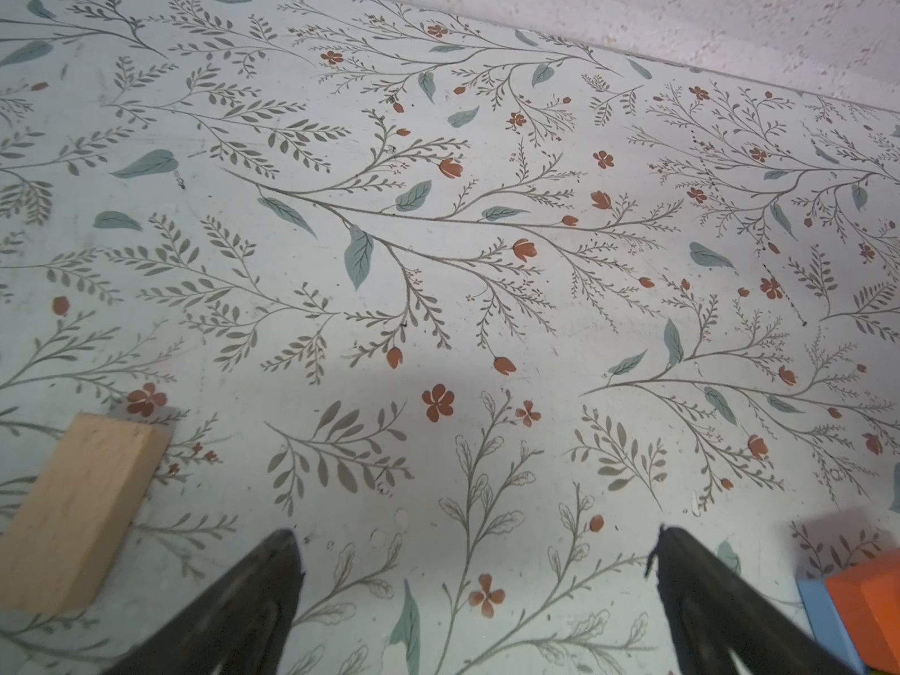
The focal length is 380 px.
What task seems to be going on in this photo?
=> A gripper seems to be set up to pick up or move blocks on a patterned surface.
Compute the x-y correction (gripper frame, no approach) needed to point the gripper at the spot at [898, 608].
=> Right 170 mm, down 73 mm.
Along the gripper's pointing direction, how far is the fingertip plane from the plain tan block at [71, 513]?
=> 34 mm.
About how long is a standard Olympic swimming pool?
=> A standard Olympic swimming pool is 50 meters long.
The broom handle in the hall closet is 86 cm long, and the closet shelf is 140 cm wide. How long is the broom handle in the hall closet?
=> The broom handle is 86 cm long.
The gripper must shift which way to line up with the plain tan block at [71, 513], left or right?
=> Left.
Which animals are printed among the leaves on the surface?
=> No animals, just leafy sprigs and flowers.
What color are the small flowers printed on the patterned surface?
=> The small flowers are a rusty orange-red.
